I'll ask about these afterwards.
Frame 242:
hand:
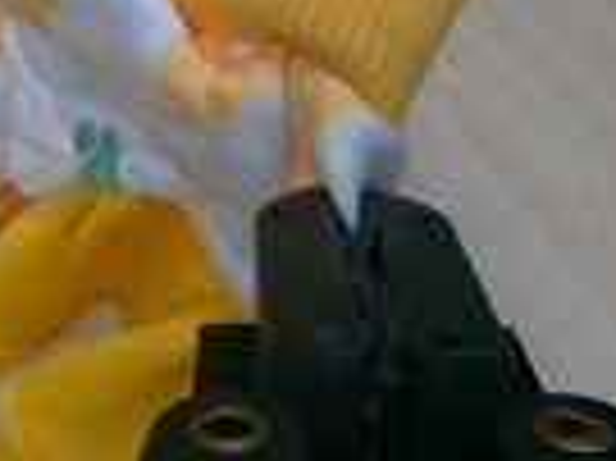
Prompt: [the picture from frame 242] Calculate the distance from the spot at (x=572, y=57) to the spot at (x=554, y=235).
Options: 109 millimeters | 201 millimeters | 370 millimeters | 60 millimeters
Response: 60 millimeters

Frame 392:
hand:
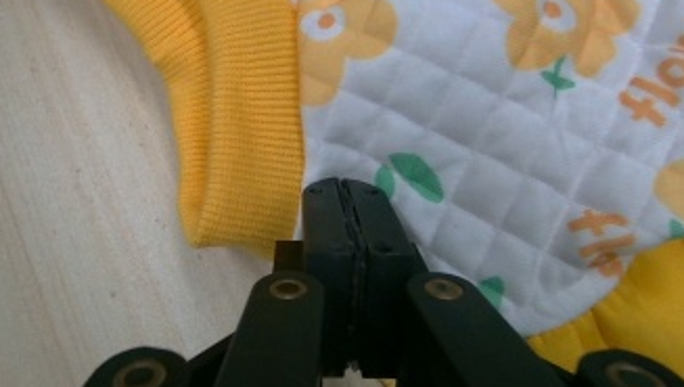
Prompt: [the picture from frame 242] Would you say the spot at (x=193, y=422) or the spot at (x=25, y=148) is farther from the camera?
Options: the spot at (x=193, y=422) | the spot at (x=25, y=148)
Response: the spot at (x=25, y=148)

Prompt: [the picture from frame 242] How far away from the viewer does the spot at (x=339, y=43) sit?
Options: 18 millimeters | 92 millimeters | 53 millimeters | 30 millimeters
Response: 92 millimeters

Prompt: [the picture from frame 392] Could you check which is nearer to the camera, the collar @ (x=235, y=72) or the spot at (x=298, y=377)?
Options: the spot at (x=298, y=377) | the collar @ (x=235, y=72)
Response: the spot at (x=298, y=377)

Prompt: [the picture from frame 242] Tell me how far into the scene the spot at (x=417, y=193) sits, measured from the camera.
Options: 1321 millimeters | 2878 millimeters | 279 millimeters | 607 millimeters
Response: 279 millimeters

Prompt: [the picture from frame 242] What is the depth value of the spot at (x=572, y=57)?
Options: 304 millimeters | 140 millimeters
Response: 304 millimeters

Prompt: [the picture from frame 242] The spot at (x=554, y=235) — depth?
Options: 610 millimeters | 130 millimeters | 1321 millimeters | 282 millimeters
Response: 282 millimeters

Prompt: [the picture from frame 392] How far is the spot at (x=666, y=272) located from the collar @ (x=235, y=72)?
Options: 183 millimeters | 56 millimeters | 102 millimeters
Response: 102 millimeters

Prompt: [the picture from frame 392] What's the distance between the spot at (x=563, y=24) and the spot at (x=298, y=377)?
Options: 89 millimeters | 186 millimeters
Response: 89 millimeters

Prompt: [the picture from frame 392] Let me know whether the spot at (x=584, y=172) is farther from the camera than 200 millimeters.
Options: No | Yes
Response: No

